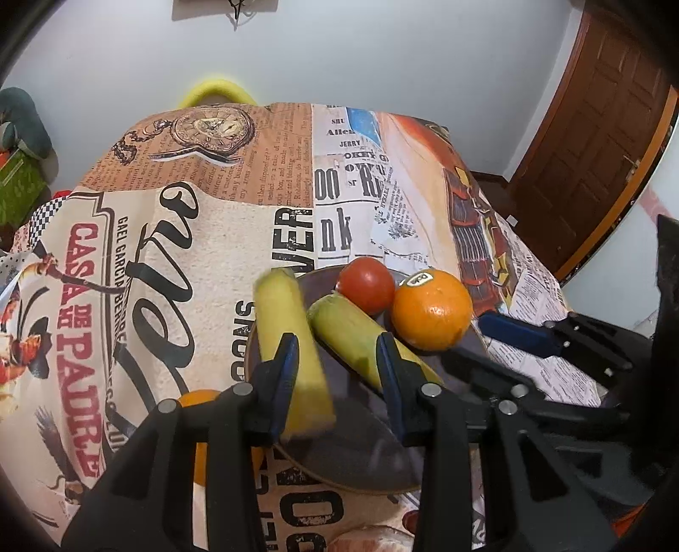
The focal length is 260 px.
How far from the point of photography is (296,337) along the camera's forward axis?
0.116 m

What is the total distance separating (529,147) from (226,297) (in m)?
2.229

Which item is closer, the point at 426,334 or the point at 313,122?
the point at 426,334

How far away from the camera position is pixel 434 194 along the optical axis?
1.073 feet

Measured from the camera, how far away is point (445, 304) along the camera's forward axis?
0.598ft

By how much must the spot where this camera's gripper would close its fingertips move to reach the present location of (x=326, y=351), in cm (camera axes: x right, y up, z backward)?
(-1.0, -2.3, -5.5)

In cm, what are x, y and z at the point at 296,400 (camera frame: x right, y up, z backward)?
(-2.3, -6.6, -12.3)

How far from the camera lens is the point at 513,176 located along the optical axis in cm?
168.2

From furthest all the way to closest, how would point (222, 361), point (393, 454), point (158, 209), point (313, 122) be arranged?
1. point (313, 122)
2. point (158, 209)
3. point (222, 361)
4. point (393, 454)

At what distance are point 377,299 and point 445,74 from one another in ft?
4.694

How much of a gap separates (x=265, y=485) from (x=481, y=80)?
5.854 ft

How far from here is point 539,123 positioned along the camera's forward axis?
128.4 cm

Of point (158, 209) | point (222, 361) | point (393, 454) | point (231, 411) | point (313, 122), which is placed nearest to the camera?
point (231, 411)

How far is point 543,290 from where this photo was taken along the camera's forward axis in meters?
0.276

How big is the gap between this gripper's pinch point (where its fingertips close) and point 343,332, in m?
0.042

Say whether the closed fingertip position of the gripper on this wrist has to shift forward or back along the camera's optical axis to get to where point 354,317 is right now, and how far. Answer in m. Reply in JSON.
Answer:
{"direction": "forward", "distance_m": 0.046}

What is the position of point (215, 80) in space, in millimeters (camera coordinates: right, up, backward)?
(-503, 775, -747)

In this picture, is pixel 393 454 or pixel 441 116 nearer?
pixel 393 454

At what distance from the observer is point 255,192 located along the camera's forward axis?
0.927 feet

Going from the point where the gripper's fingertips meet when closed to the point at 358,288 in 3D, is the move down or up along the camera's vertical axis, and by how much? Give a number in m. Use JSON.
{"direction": "up", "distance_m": 0.023}

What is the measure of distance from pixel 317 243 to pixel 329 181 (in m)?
0.100

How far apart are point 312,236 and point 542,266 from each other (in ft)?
1.142

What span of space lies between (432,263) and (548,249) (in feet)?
6.204

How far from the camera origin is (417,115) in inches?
46.89

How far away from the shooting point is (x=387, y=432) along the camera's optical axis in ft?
0.501

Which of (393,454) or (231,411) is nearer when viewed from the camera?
(231,411)

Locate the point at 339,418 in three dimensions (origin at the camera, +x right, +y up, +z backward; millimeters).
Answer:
(-1, -96, -154)
